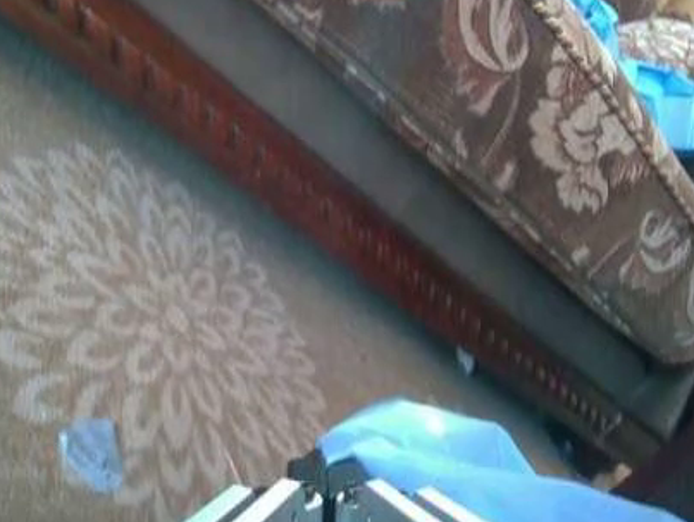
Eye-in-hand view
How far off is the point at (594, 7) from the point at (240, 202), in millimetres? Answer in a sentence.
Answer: The direct distance between the point at (240, 202) and the point at (594, 7) works out to 865 millimetres.
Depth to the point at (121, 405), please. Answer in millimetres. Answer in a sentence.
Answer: The point at (121, 405) sits 502 millimetres from the camera.
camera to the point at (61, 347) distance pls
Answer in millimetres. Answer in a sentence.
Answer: In this image, the depth of the point at (61, 347) is roughly 491 millimetres.
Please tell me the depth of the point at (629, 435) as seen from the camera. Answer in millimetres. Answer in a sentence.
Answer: From the viewpoint of this photo, the point at (629, 435) is 1268 millimetres away.
